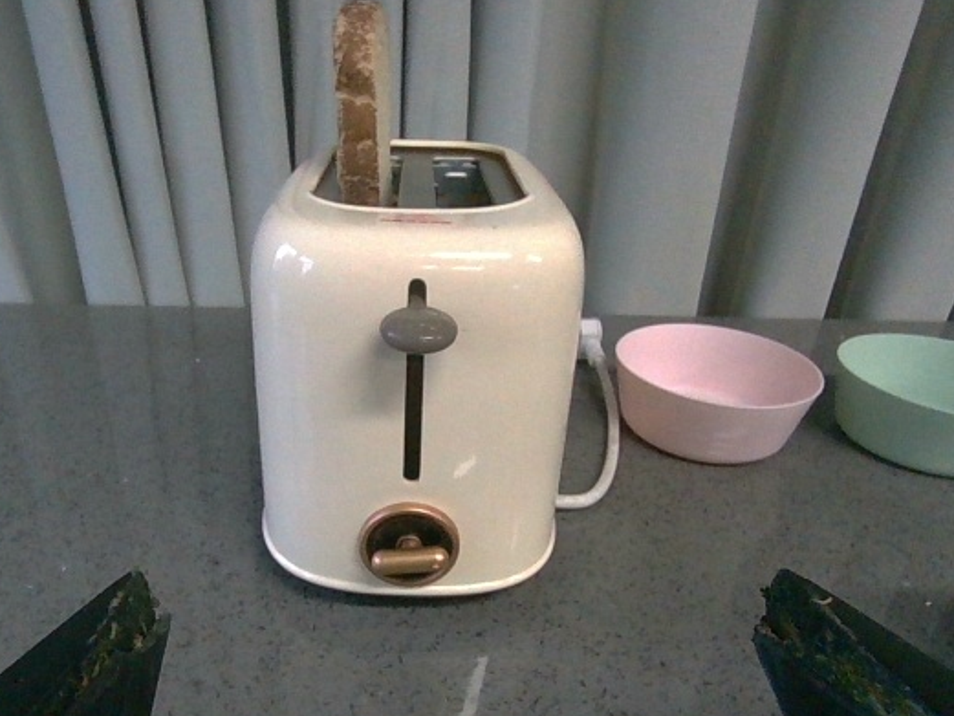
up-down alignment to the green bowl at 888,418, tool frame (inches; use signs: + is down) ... +5.0
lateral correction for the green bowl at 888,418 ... right
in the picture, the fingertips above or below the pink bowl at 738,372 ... below
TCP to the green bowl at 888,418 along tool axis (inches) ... 10.7
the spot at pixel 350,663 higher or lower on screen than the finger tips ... lower
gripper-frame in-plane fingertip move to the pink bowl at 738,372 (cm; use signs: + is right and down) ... [+22.0, +13.3]
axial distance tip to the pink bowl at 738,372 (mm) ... 343
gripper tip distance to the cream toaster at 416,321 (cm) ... 12.8
